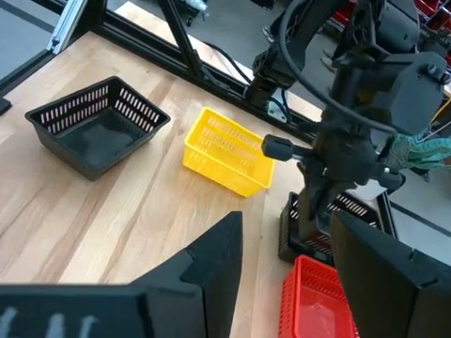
(1) Is the red basket at 315,308 sitting left or right of the black basket at 93,126 in the photo?
Solution: Right.
(2) In this photo, which way must the red basket at 315,308 travel vertically to reach the black basket at 93,126: up or down?
Solution: Up.
